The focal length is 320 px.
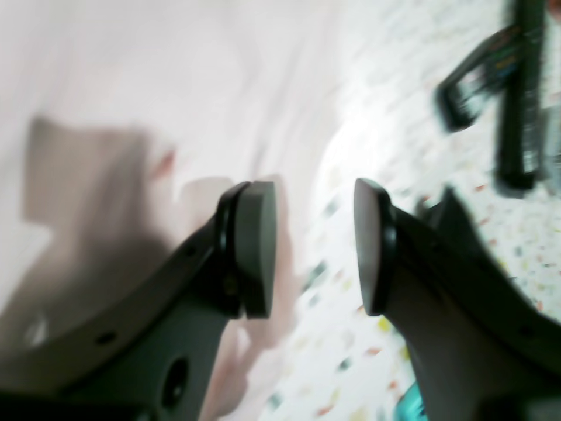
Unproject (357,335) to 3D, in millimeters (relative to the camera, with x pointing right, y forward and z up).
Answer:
(54, 216, -86)

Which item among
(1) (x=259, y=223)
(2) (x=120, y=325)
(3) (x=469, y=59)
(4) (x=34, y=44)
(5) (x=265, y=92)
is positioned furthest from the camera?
(3) (x=469, y=59)

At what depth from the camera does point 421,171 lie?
0.885 feet

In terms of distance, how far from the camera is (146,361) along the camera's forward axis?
0.06 metres

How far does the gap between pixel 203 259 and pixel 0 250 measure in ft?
0.31

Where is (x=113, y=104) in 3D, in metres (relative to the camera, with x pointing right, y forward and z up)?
(-0.074, 0.150, 0.047)

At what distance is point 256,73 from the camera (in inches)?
7.48

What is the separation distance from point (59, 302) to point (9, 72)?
9.1 cm

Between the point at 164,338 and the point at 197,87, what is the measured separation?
5.49 inches

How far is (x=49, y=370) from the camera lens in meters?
0.05

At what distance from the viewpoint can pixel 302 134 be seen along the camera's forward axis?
0.20 meters

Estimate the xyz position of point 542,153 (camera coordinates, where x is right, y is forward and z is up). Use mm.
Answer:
(344, 388, 75)

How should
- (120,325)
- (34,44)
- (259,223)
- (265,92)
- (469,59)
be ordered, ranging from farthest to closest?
(469,59) → (265,92) → (34,44) → (259,223) → (120,325)

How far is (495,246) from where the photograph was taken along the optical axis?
332 millimetres

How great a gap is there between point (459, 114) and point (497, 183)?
122 millimetres

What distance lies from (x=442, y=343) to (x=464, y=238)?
0.23m

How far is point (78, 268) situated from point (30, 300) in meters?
0.02

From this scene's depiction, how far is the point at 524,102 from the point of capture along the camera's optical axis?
340mm

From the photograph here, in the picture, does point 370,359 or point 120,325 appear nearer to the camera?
point 120,325

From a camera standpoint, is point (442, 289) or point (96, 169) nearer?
point (442, 289)

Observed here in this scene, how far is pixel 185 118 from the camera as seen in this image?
6.54 inches

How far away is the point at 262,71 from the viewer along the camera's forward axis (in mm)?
192

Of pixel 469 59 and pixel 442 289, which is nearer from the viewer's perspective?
pixel 442 289
